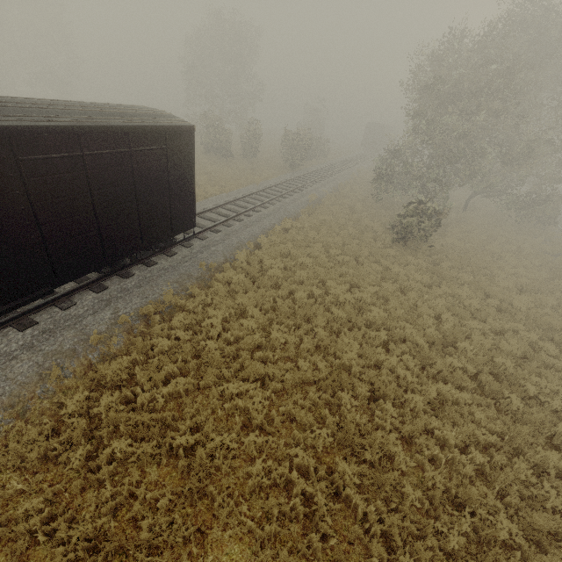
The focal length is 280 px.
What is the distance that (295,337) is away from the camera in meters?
9.55

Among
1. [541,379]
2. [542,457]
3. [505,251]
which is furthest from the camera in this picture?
[505,251]

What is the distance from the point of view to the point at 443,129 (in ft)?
57.8

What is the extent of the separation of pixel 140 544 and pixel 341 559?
11.2 feet

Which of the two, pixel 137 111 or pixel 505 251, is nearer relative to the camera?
pixel 137 111

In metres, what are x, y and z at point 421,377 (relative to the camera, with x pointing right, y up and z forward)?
(4.30, -2.95, 8.63)

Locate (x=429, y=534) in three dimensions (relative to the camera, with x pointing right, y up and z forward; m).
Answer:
(2.85, -4.84, 5.37)

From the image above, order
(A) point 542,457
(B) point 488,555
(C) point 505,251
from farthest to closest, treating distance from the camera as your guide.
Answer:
(C) point 505,251, (A) point 542,457, (B) point 488,555

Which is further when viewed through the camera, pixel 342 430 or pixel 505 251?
pixel 505 251

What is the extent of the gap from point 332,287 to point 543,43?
20509 millimetres

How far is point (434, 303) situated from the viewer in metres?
12.3

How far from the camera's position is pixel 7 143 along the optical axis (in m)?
5.34

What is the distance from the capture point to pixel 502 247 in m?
19.5

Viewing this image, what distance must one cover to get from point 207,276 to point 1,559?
833 centimetres

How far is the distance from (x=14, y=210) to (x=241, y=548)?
785cm

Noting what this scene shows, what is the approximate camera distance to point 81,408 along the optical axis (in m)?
6.34

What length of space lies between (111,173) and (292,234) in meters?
9.81

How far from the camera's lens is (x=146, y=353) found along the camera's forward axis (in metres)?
8.09

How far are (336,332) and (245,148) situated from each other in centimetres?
2699

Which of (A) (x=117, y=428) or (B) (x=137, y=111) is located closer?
(A) (x=117, y=428)

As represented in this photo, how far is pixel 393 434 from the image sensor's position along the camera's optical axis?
21.7 feet

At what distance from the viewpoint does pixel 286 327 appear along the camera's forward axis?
982 cm
